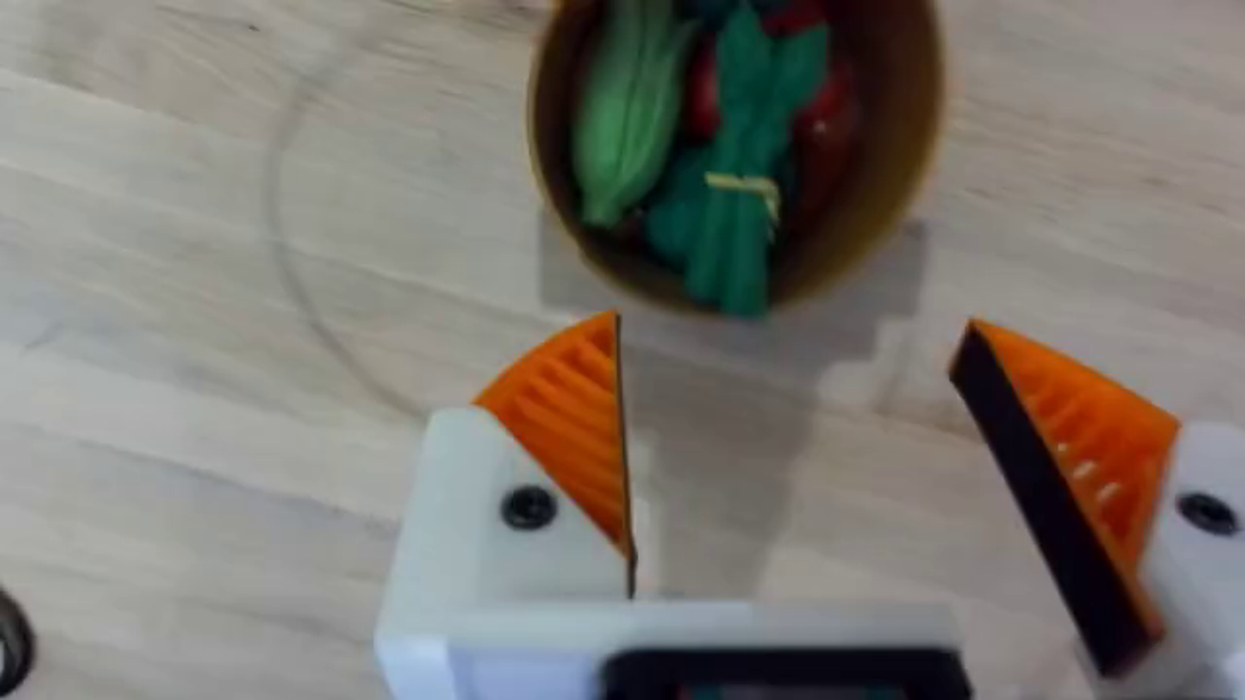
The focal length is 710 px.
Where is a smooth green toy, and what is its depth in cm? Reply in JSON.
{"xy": [633, 94], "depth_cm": 27.8}
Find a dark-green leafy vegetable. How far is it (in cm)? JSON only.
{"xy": [740, 193], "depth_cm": 28.1}
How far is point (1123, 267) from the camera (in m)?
0.35
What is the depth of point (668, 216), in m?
0.30
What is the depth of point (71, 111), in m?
0.36
